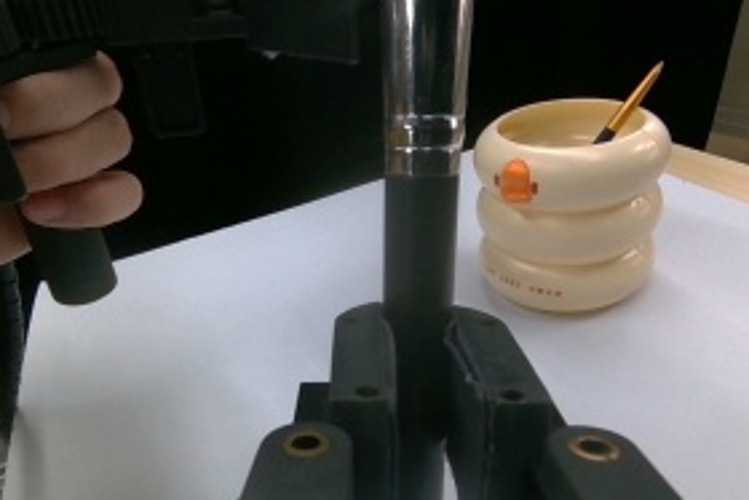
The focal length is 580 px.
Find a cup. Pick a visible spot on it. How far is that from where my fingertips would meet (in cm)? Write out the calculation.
Where the fingertips would meet: pixel (408, 353), depth ≈ 11.2 cm
Cup: pixel (571, 199), depth ≈ 29.0 cm
Forward = object depth - fingertip depth = 29.0 - 11.2 = 17.8 cm
Right of the fingertips ≈ 9.5 cm
Down from the fingertips ≈ -6.7 cm
Total distance = √(forward² + right² + down²) = √(17.8² + 9.5² + (-6.7)²) = 21.3 cm
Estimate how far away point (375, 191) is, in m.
0.541
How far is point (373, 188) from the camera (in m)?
0.546
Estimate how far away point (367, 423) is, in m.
0.074
